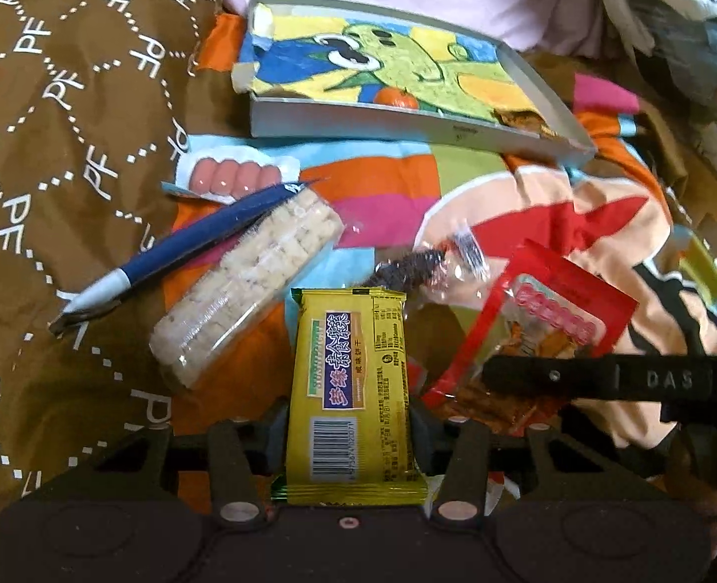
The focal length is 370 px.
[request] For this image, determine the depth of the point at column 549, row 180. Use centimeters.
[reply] The point at column 549, row 180 sits about 31.9 cm away.
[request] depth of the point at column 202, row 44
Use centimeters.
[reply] Estimated at 26.7 cm.
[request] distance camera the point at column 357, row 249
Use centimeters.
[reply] About 24.1 cm.
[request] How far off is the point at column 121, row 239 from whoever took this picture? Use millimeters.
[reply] Roughly 180 mm.
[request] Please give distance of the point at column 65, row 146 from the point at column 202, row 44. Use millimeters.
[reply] 182 mm
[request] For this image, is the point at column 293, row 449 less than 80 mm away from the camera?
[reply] No
